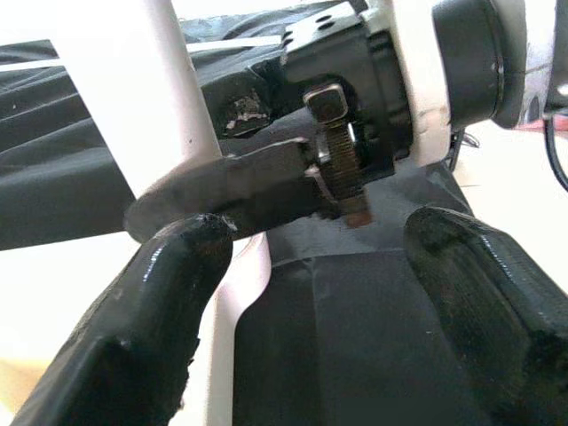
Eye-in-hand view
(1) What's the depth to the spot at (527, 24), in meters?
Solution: 0.095 m.
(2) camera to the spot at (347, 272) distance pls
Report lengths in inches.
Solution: It's about 10.2 in away.
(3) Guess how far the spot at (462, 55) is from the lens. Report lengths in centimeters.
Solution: It's roughly 10.3 cm from the lens.
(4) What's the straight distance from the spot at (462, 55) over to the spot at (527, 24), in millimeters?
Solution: I get 16 mm.
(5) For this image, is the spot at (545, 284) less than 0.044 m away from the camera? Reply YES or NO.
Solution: NO
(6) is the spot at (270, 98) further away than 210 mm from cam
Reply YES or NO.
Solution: NO
